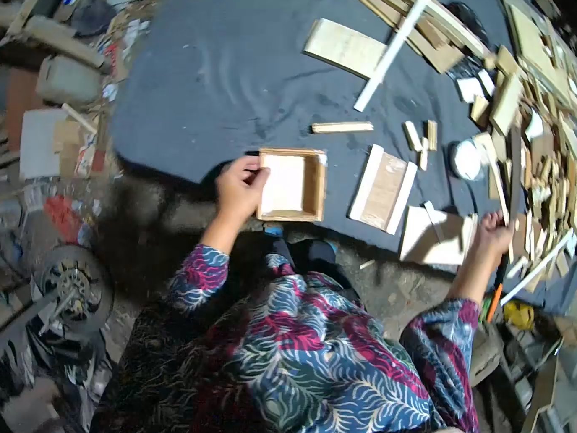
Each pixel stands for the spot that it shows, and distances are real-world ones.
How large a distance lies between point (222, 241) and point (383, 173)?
1.115 ft

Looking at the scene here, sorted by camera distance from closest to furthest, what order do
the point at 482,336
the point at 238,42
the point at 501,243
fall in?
the point at 501,243
the point at 238,42
the point at 482,336

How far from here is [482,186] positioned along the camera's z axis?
49.9cm

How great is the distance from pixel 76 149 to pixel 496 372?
3.10 metres

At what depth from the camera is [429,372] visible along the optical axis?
25.6 centimetres

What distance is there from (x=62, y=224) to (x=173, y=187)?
956 millimetres

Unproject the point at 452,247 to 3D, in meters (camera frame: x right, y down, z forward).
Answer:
(0.388, 0.070, 0.516)

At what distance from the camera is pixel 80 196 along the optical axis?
1.26 meters

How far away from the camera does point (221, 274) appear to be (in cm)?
35.7

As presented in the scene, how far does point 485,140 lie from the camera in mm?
467

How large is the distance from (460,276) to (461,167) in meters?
0.26

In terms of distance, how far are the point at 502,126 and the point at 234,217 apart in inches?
24.31

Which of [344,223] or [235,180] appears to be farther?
[344,223]

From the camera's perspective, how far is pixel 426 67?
45.6 cm

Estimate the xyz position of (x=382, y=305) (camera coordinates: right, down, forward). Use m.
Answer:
(0.550, 0.517, 1.367)

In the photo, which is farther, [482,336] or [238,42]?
[482,336]

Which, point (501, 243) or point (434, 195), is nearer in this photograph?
point (501, 243)

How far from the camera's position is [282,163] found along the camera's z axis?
48.1 centimetres

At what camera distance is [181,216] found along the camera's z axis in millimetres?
1282

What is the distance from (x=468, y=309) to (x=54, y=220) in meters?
2.13

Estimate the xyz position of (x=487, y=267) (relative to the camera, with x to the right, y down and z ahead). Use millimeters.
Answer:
(342, 84, 337)

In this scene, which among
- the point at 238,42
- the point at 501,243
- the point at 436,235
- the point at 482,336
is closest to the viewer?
the point at 501,243

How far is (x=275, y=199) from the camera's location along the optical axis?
487 mm
